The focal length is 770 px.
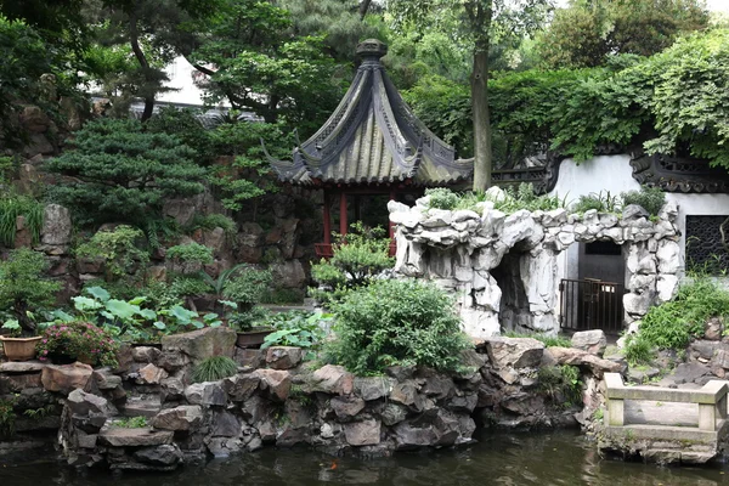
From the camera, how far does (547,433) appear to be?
1101 cm

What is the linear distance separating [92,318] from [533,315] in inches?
279

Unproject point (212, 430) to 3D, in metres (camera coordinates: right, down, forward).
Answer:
(-1.96, 2.42, 9.94)

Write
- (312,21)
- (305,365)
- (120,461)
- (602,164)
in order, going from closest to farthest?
1. (120,461)
2. (305,365)
3. (602,164)
4. (312,21)

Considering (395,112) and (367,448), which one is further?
(395,112)

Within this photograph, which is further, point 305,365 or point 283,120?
point 283,120

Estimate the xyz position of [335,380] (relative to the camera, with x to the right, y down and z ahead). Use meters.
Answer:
(-0.37, 1.78, 9.95)

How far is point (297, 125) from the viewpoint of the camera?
19.6 metres

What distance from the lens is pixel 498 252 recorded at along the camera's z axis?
41.0ft

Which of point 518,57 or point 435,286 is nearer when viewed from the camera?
point 435,286

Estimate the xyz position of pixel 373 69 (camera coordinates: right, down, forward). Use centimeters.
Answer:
(21, -391, 1742)

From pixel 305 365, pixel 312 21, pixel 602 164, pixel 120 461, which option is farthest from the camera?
pixel 312 21

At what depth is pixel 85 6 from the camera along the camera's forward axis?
17719 mm

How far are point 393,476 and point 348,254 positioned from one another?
157 inches

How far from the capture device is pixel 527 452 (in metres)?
10.1

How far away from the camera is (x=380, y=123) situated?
1702 centimetres

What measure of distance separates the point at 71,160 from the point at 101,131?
2286mm

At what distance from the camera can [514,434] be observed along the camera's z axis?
35.9 ft

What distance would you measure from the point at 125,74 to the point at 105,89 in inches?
31.7

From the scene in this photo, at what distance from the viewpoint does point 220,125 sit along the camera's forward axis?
1838 centimetres

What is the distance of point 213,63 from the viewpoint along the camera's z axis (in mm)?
20109

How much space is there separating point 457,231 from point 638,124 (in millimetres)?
5525

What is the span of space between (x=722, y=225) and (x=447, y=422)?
26.3 ft
